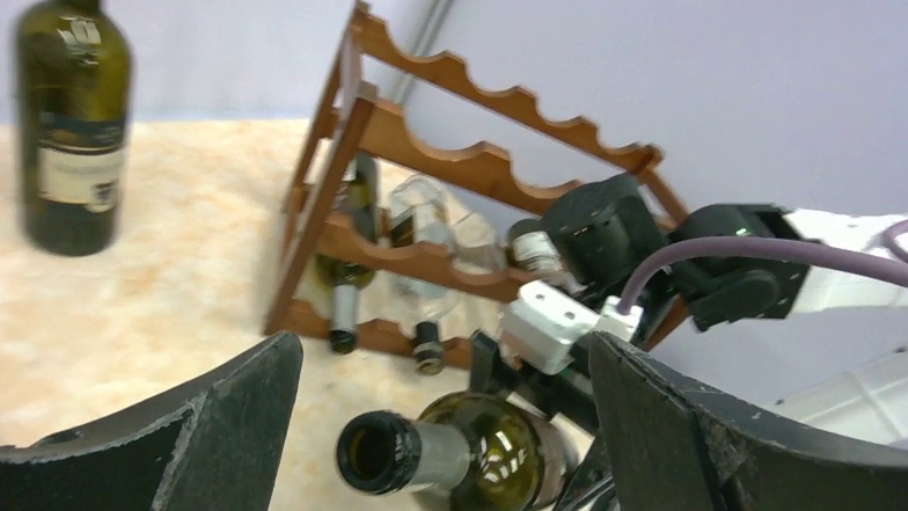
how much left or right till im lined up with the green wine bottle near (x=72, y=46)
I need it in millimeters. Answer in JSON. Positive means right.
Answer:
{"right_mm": -258}
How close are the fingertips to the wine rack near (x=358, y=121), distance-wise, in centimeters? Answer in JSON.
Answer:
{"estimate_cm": 24.9}
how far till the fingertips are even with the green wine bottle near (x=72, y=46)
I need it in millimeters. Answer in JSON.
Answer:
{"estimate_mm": 261}
